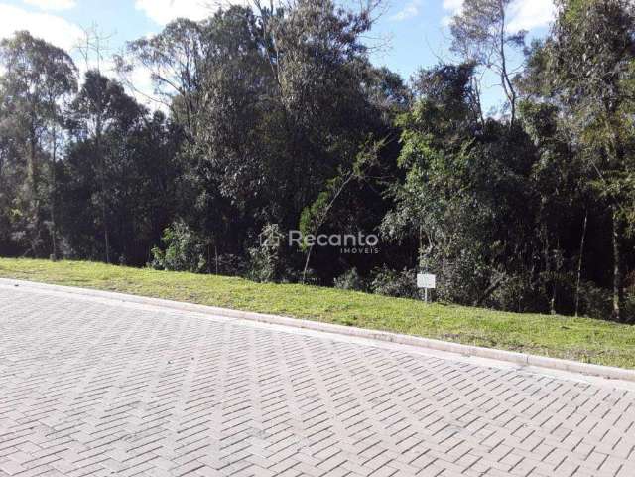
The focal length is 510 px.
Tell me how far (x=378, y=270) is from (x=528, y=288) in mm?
4454

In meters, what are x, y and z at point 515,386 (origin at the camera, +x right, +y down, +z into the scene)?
(2.22, 1.65, 5.74)

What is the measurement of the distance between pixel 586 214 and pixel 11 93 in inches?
1091

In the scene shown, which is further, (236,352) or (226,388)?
(236,352)

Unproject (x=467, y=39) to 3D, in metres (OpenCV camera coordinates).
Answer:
(5.71, -7.56, 19.45)

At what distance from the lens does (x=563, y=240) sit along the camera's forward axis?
1611 centimetres

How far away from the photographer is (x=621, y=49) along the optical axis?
11.6 m

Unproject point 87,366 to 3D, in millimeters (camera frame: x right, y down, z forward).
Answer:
(-2792, 1550, 6223)

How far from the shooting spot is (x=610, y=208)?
14.1m

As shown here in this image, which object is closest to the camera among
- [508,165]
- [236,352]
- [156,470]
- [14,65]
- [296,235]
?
[156,470]

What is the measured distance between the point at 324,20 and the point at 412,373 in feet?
40.8

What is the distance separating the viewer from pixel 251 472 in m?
3.60

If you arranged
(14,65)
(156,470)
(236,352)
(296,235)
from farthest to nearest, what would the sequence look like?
1. (14,65)
2. (296,235)
3. (236,352)
4. (156,470)

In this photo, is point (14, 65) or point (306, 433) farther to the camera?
point (14, 65)

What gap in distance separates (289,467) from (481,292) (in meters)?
10.8

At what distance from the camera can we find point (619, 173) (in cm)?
1198

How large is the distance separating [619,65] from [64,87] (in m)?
25.6

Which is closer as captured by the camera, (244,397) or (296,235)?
(244,397)

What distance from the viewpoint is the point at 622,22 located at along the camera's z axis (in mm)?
11352

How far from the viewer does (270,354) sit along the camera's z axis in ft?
22.9

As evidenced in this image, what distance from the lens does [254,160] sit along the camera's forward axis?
1691 centimetres

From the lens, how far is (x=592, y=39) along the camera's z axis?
37.9ft

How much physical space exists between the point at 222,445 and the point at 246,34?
19390mm
